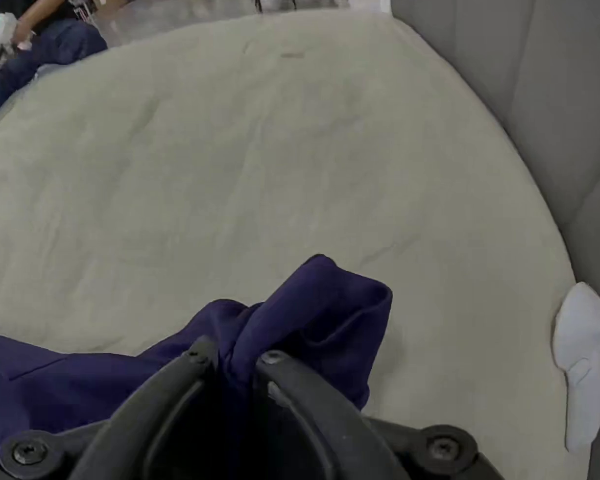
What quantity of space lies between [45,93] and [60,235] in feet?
1.97

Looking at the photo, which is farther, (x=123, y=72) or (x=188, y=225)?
(x=123, y=72)

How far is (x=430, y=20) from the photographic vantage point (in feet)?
1.23

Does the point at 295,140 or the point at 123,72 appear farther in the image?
the point at 123,72

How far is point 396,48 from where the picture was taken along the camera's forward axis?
1.307ft

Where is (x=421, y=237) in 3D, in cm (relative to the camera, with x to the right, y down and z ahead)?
(10.0, -0.1, 21.7)

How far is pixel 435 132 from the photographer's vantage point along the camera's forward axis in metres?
0.28

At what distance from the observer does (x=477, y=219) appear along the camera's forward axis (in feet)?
0.74

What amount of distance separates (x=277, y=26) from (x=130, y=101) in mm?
352

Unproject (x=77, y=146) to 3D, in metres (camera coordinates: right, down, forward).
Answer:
(-0.309, -0.131, 0.289)

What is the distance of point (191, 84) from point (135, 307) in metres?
0.33

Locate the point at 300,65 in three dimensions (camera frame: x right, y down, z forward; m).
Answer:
(0.013, -0.255, 0.361)

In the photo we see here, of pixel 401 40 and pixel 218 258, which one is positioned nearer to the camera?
pixel 218 258

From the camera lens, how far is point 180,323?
180 mm

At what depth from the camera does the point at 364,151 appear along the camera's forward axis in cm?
26.4

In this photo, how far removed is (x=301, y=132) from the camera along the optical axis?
10.97 inches

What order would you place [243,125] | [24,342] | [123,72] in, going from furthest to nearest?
[123,72] → [243,125] → [24,342]

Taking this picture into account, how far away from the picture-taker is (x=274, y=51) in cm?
39.2

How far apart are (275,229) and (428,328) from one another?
0.452 ft

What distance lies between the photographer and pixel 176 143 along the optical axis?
0.903ft

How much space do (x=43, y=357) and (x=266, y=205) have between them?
0.24 metres

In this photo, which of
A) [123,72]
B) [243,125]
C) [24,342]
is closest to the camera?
[24,342]

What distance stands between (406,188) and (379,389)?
16.6cm
